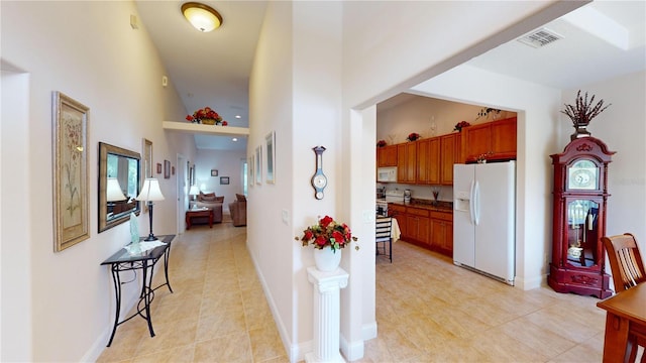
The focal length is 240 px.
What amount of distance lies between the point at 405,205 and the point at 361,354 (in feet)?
12.8

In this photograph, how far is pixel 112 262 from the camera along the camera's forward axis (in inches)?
80.8

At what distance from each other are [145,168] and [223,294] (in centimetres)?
201

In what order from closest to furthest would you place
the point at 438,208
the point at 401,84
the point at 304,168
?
1. the point at 401,84
2. the point at 304,168
3. the point at 438,208

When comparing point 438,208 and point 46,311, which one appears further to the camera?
point 438,208

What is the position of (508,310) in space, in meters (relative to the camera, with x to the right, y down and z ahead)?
(2.04, 1.42, 2.68)

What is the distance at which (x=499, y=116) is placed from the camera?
3957 millimetres

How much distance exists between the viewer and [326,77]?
200 cm

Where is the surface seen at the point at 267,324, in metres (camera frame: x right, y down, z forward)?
(-0.54, 1.41, 2.40)

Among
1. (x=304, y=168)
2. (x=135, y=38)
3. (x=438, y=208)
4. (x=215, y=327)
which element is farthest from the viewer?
(x=438, y=208)

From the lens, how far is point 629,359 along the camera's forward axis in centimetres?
136

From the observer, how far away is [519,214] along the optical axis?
10.6 feet

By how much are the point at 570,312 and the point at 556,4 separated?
133 inches

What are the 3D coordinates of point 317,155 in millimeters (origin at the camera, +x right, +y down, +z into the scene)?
(-45, -208, 1964)

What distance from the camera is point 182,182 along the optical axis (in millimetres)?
6469

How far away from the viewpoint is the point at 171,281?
3.38 metres

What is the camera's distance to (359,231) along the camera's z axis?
1.99 m

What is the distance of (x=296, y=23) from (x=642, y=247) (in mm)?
4537

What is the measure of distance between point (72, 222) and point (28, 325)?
61cm

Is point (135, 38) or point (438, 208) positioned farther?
point (438, 208)

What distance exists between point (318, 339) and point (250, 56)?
4.26 metres

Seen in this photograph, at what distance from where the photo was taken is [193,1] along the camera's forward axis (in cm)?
281

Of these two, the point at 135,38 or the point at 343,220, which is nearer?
the point at 343,220
